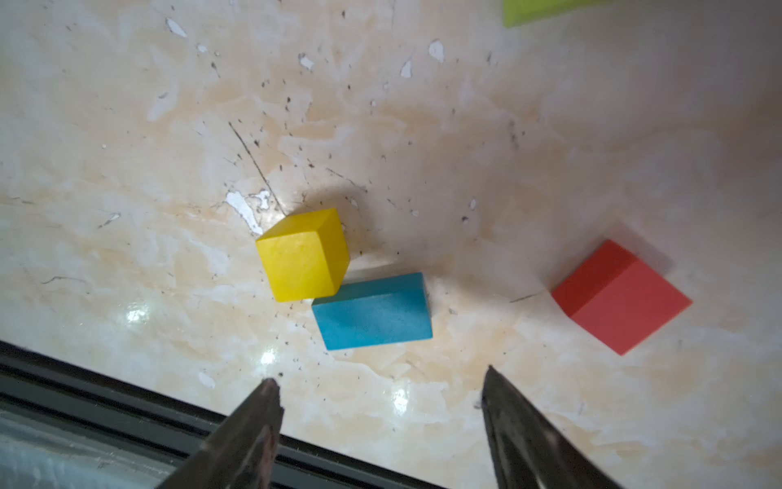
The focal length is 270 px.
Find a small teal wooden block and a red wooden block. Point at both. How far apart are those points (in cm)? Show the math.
Small teal wooden block: at (374, 311), depth ≈ 11.6 cm
Red wooden block: at (620, 296), depth ≈ 9.9 cm
Gap across the image ≈ 9.1 cm
Depth gap = 11.6 - 9.9 = 1.7 cm
Distance = √(gap across the image² + depth gap²) = √(9.1² + 1.7²) = 9.3 cm
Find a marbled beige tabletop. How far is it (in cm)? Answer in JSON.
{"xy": [127, 148], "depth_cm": 11.9}
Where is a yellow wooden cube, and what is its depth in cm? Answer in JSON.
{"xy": [302, 254], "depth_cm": 9.8}
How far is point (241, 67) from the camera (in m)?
0.102
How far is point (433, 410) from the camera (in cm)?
15.1
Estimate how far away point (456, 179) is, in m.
0.107
